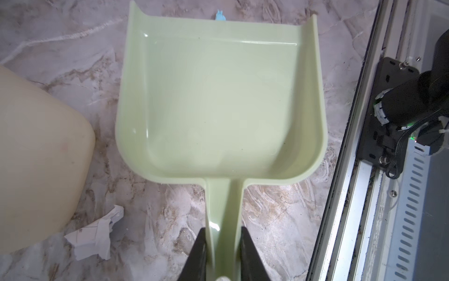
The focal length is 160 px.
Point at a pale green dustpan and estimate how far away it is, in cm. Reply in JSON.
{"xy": [219, 102], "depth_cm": 11.9}
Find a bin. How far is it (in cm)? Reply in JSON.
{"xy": [36, 150], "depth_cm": 16.3}
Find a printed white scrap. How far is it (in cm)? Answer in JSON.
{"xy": [97, 233], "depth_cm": 20.7}
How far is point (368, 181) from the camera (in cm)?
26.0
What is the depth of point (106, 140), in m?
0.259
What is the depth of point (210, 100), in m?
0.119
